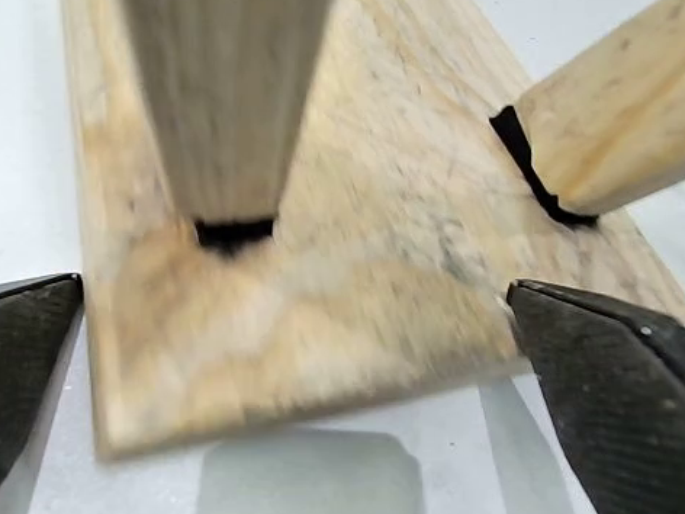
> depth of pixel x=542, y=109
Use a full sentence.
The camera is separated from pixel x=542, y=109 by 0.152 m.
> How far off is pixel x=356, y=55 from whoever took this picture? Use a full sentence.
In this image, the depth of pixel x=356, y=55 is roughly 0.137 m.
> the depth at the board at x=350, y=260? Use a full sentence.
From the lens, the board at x=350, y=260 is about 0.096 m away.
